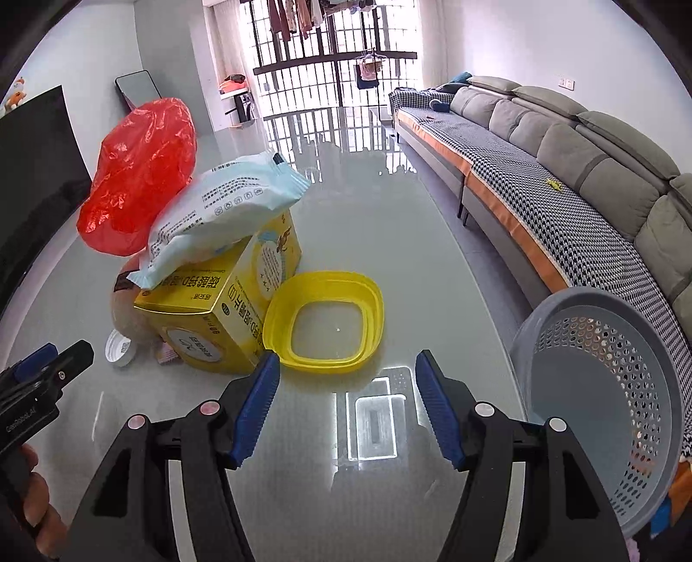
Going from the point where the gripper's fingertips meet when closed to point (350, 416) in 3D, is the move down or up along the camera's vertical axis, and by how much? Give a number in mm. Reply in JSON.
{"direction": "down", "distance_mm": 32}

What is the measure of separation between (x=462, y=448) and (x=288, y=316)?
0.14 meters

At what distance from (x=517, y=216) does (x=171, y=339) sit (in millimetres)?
1020

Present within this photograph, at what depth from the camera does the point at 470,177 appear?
107.7 cm

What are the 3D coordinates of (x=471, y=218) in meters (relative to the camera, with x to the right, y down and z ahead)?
(0.738, -0.445, 1.422)

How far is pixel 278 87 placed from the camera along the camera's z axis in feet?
8.94

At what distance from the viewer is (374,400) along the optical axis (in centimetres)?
14.2

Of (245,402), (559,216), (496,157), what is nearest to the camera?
(245,402)

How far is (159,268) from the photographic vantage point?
0.12 metres

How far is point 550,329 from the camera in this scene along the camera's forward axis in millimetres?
205

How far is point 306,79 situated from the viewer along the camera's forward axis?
8.833 ft

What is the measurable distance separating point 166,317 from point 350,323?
116 mm

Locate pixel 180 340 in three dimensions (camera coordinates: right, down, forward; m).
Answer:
(-0.102, 0.029, 0.138)

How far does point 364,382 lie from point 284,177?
4.90 inches

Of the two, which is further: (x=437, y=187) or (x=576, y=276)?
(x=437, y=187)

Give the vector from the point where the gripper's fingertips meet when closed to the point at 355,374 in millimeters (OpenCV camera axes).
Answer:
(4, 12, 24)

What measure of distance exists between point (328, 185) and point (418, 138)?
186.5 centimetres

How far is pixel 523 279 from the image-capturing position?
847 millimetres

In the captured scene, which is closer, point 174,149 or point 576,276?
point 174,149

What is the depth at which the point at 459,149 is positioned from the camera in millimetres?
1161

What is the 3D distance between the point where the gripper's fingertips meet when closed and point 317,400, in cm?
3.5

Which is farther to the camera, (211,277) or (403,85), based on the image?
(403,85)

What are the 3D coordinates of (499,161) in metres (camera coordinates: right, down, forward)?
(0.740, -0.641, 1.025)

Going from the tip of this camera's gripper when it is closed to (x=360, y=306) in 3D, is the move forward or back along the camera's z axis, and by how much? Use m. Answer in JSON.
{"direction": "forward", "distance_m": 0.055}

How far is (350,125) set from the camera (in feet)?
1.66

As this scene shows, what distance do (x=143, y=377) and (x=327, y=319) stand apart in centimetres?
15.4

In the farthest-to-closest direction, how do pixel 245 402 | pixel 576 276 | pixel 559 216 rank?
pixel 559 216 > pixel 576 276 > pixel 245 402
